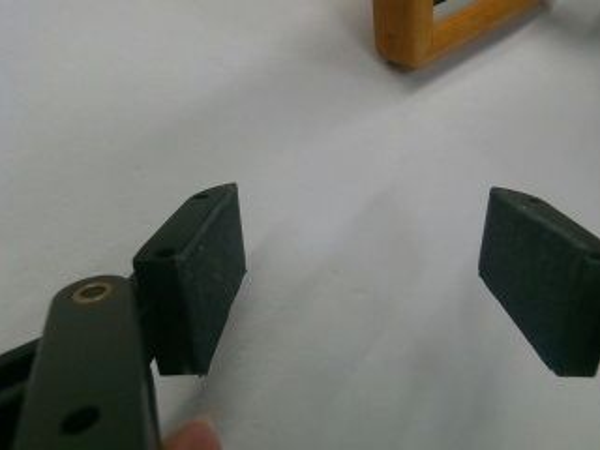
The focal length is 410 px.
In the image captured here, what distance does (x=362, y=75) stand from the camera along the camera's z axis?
16.3 centimetres

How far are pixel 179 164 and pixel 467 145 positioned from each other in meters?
0.106

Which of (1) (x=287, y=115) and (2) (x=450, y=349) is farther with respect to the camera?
(1) (x=287, y=115)

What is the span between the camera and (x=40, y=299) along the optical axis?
0.361 ft

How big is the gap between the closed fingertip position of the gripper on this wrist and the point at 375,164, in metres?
0.042

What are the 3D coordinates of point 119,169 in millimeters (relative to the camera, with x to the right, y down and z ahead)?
(-55, -17, 130)

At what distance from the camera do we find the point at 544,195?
14.6cm

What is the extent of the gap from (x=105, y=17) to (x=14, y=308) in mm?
111

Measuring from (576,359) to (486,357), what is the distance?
4.5 centimetres

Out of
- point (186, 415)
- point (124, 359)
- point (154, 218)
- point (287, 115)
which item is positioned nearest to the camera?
point (124, 359)

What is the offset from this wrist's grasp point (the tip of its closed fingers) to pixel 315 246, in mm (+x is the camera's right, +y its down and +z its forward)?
(-9, 11, 19)

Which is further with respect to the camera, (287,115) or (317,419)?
(287,115)

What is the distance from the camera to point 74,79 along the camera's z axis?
0.144 metres

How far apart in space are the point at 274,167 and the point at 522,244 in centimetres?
8.1

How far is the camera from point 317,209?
13.2 cm

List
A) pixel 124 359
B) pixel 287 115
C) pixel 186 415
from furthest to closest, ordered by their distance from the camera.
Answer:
pixel 287 115
pixel 186 415
pixel 124 359

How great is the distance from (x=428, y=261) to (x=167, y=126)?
9.7 cm

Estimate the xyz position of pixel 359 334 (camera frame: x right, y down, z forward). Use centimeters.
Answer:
(1.7, 3.1, 11.5)

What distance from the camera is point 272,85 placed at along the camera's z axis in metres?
0.154

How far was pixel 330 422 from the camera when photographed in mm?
103

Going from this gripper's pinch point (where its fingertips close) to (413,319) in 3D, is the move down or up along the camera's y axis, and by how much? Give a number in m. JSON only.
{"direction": "down", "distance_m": 0.033}

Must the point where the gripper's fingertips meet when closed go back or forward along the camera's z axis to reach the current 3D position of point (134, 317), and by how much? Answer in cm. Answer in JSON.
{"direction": "back", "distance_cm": 4.4}

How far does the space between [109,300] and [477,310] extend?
0.103 metres

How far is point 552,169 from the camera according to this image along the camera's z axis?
153 millimetres

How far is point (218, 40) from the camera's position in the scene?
0.161 meters

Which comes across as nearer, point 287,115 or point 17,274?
point 17,274

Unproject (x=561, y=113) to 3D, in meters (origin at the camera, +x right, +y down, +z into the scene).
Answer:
(0.115, -0.049, 0.169)
